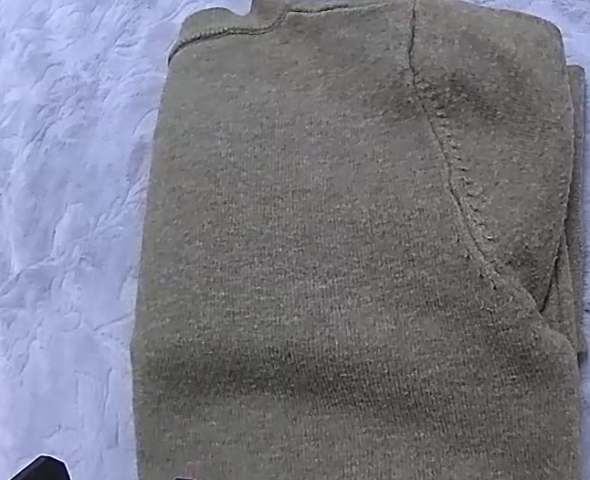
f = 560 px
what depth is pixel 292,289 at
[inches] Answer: 9.5
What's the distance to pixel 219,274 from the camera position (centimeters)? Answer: 25.3
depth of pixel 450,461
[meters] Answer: 0.207
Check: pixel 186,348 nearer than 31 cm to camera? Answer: Yes
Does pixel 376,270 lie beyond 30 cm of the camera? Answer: No
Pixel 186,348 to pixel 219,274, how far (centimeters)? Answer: 3.6
